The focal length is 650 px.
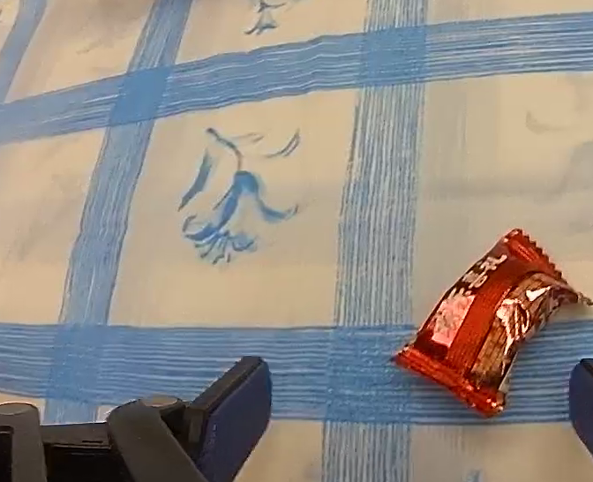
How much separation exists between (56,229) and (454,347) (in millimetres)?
175

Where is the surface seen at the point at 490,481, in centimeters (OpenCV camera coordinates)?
(5.0, 6.5, 16.4)

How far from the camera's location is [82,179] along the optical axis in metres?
0.272

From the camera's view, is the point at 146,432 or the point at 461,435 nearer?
the point at 146,432

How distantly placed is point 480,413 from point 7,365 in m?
0.184

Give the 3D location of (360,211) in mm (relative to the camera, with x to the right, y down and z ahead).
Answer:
(21, -10, 214)

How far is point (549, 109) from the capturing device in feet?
0.668

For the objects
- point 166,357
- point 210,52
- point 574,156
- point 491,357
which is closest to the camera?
point 491,357

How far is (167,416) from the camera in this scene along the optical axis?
0.101m

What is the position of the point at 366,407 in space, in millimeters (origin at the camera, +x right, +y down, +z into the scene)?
(19, 48, 186)

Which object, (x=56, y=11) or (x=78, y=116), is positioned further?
(x=56, y=11)

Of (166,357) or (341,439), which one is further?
(166,357)

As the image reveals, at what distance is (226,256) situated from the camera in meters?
0.226

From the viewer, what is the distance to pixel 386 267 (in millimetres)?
202

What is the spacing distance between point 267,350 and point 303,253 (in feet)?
0.110

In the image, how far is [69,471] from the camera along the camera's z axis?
8.7 centimetres

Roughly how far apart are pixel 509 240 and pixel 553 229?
1.7cm

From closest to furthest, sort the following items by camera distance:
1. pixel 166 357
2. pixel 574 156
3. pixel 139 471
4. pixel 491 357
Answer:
1. pixel 139 471
2. pixel 491 357
3. pixel 574 156
4. pixel 166 357

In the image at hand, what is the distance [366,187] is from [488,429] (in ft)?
0.290

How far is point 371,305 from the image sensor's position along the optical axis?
0.651 feet

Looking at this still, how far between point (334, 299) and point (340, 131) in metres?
0.063

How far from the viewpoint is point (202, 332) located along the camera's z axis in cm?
21.8

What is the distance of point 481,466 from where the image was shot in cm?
16.6
